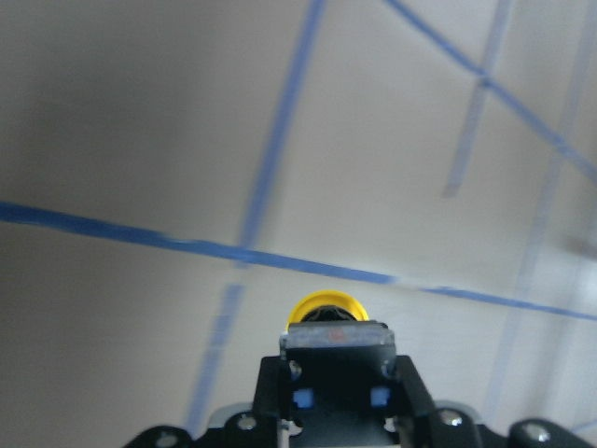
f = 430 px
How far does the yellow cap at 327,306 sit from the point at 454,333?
16.0 inches
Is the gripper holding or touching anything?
It seems to be at or against a round yellow object with a dark centre, but its tip hides whether it is gripping it.
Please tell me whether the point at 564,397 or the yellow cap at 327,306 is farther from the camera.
the point at 564,397
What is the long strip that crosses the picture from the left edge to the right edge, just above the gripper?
A blue line, probably tape
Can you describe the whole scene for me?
A black gripper comes in from the bottom of the picture over a pale, greyish-white surface. Blue lines that look like tape cross the surface in several directions. A round yellow object with a dark centre is right at the gripper's tip, and the background is blurry.
